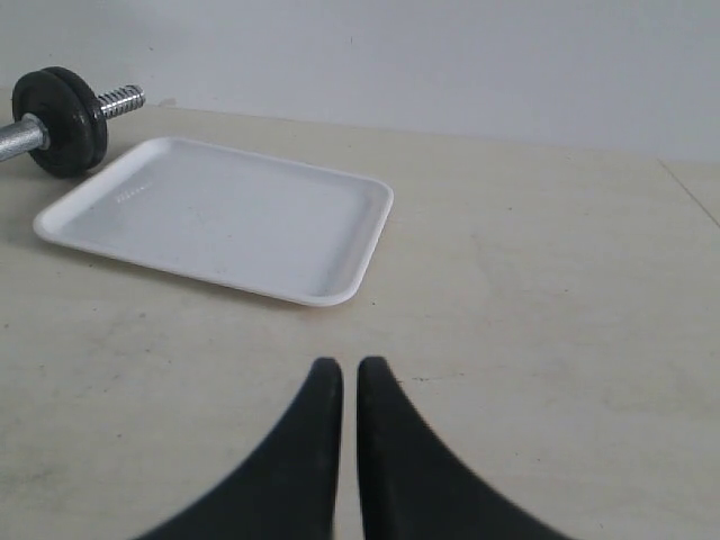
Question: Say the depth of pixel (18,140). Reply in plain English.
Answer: That's 46.9 cm.

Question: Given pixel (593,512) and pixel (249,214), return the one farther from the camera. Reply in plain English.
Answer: The farther one is pixel (249,214).

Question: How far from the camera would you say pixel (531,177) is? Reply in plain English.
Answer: Depth: 60.4 cm.

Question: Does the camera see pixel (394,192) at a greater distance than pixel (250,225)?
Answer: yes

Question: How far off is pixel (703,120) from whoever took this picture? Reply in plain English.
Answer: The camera is 64.8 cm from pixel (703,120).

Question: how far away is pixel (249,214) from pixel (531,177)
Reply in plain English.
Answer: Best guess: 31.0 cm.

